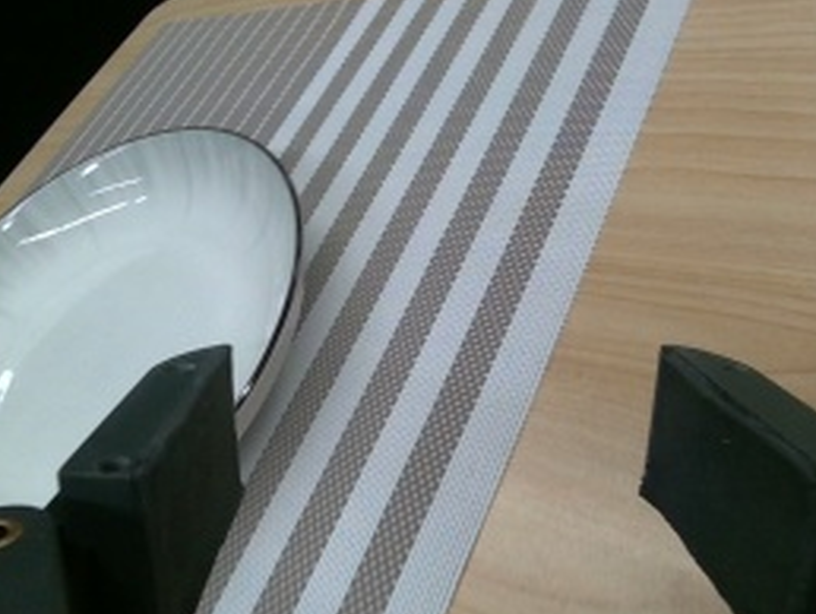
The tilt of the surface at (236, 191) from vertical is 47°.
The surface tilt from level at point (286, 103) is 0°.
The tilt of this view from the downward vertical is 43°.
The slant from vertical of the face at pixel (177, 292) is 86°.
